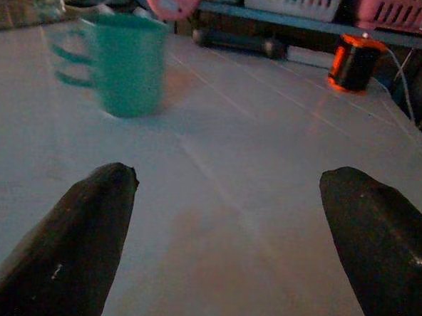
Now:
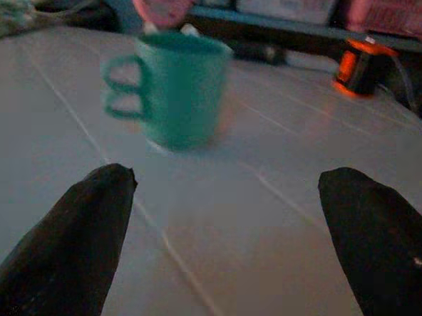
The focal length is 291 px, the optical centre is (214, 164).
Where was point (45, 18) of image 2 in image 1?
[74, 12]
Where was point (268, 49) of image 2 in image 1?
[267, 43]
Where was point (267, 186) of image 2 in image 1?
[188, 153]
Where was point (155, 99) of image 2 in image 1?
[99, 70]
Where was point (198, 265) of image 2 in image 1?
hidden
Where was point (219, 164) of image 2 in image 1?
[155, 132]
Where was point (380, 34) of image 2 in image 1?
[393, 32]
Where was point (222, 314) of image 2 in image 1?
hidden
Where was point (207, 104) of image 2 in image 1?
[146, 77]
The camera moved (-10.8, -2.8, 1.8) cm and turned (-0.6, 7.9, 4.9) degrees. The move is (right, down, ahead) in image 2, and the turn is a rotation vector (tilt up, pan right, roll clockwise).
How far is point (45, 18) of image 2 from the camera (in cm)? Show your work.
Match in image 1: (74, 12)
Lens distortion: small
Corrected for the turn = (74, 12) rotated by (0.6, -7.9, -4.9) degrees = (5, 10)
Shift in x = 5 - 45 = -40 px
Pixels from centre = 5 - 214 = -209 px
Depth = (focal length · move right - pixels from centre · move ahead) / shift = (291 · (-10.8) - (-209) · 1.8) / (-40) = (-3142.8 - (-376.2)) / (-40) = -2766.6 / (-40) = 69.2 cm
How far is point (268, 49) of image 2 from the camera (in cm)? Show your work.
Match in image 1: (267, 43)
Lens distortion: small
Corrected for the turn = (267, 43) rotated by (0.6, -7.9, -4.9) degrees = (216, 39)
Shift in x = 216 - 268 = -52 px
Pixels from centre = 216 - 214 = 2 px
Depth = (focal length · move right - pixels from centre · move ahead) / shift = (291 · (-10.8) - 2 · 1.8) / (-52) = (-3142.8 - 3.6) / (-52) = -3146.4 / (-52) = 60.5 cm
